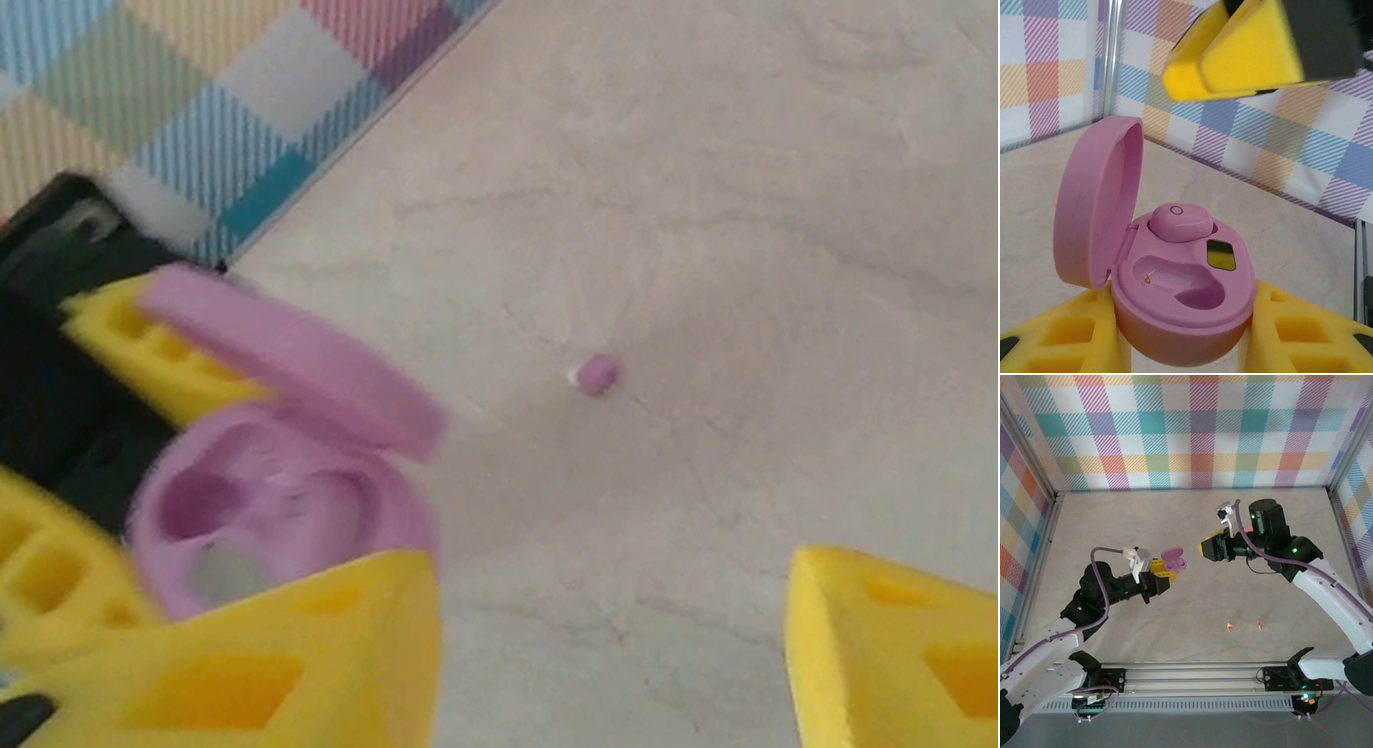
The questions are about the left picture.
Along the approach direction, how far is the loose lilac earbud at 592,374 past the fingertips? About 332 millimeters.
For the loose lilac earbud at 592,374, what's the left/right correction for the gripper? Left by 4 millimeters.
